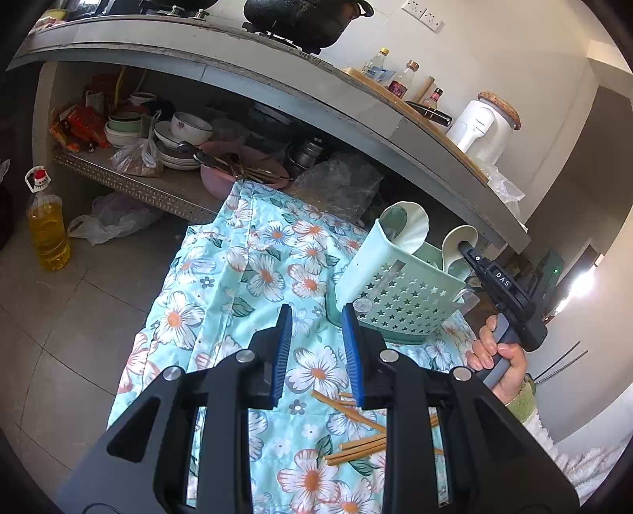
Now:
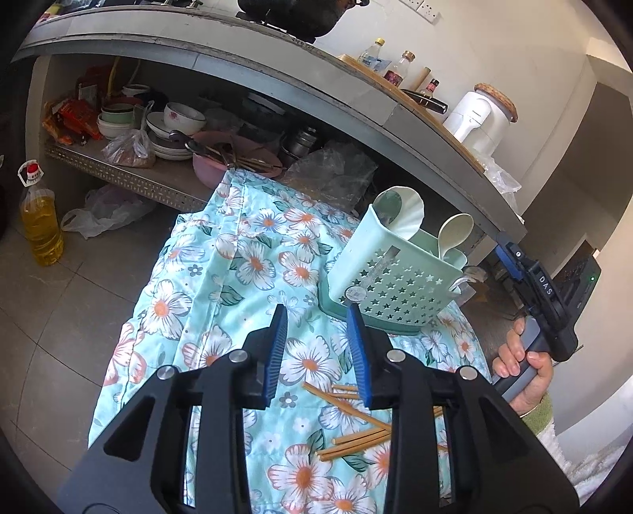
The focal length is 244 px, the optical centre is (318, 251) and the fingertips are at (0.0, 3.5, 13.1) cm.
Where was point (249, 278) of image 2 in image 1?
[259, 290]
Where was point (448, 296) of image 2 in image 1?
[452, 306]
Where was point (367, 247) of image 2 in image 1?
[374, 261]
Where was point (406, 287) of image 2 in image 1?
[411, 298]
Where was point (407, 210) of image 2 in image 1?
[412, 224]
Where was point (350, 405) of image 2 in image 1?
[356, 412]
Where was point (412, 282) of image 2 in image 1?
[416, 294]
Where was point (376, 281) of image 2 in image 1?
[382, 293]
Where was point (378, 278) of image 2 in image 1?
[384, 290]
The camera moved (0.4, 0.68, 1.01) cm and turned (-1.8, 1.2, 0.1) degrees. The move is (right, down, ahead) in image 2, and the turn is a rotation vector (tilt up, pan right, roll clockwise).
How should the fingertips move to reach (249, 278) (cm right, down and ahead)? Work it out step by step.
Match in image 1: (259, 290)
Lens distortion: small
Corrected for the turn = (259, 290) rotated by (1.8, -1.2, -0.1) degrees = (254, 282)
Parallax in x = 254 − 249 = 5 px, too small to triangulate
Depth by eye ≈ 27.4 cm
Right of the camera ≈ -8.0 cm
Down from the camera ≈ 3.1 cm
Offset = (right, down, depth) − fingertips = (-8.0, 3.1, 27.4) − (0.0, 3.5, 13.1) = (-8.0, -0.4, 14.3) cm
Between the fingers? no
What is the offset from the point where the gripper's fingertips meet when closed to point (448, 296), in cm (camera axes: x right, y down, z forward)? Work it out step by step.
Match in image 1: (452, 306)
Lens distortion: too large to triangulate
Depth by eye ≈ 30.0 cm
Right of the camera ≈ 18.1 cm
Down from the camera ≈ 6.3 cm
Offset = (right, down, depth) − fingertips = (18.1, 6.3, 30.0) − (0.0, 3.5, 13.1) = (18.1, 2.8, 16.9) cm
Between the fingers? no
